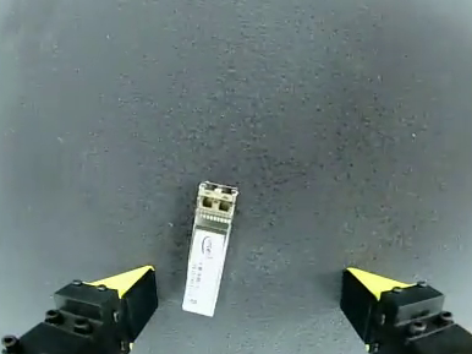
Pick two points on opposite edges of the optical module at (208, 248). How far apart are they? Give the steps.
True size ≈ 1.3 cm
Endpoints: (191, 245), (226, 252)
Size in pixels = √((226 − 191)² + (252 − 245)²) = 36 px
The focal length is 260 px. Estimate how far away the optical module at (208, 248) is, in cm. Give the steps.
Depth = focal length × true size ÷ size in pixels = 260 × 1.3 ÷ 36 = 9.4 cm
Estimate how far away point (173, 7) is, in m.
0.095
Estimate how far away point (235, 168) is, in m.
0.099
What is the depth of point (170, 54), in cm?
9.6
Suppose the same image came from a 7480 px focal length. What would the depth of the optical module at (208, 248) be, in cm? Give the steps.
Depth = focal length × true size ÷ size in pixels = 7480 × 1.3 ÷ 36 = 270.1 cm
